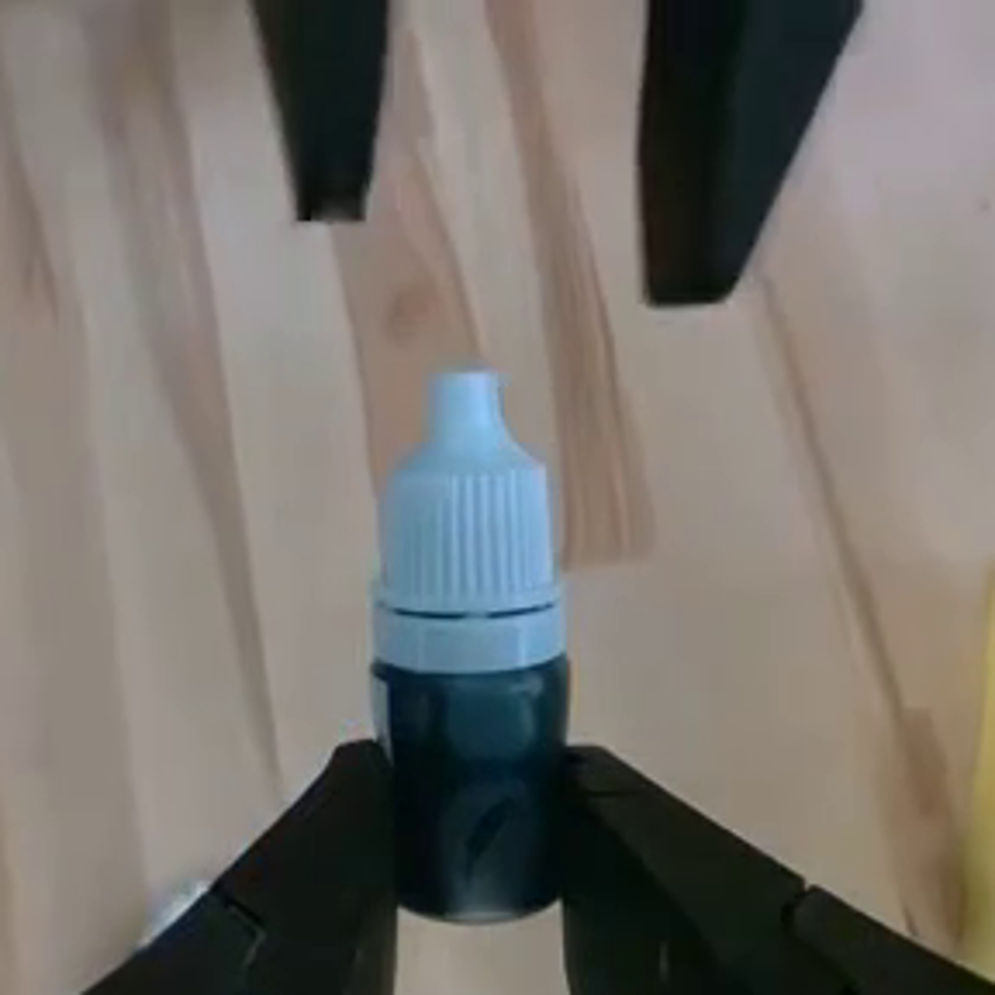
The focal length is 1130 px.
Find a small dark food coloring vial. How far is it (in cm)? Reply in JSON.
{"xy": [468, 599], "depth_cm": 9.5}
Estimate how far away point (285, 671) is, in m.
0.356
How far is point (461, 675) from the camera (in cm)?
9.5
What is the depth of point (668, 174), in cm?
9.4
